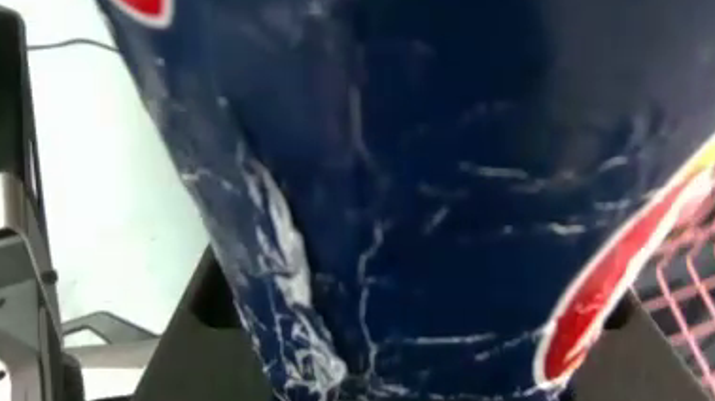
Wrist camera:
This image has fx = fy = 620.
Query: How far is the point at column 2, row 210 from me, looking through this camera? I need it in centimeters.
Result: 39.9 centimeters
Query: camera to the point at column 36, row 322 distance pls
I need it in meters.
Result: 0.389 meters
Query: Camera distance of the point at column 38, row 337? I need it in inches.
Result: 15.0 inches
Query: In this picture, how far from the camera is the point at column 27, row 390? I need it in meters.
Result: 0.357 meters
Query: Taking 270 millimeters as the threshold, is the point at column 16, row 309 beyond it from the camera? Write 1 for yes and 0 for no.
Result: 1
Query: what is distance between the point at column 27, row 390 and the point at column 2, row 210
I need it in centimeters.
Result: 11.9 centimeters
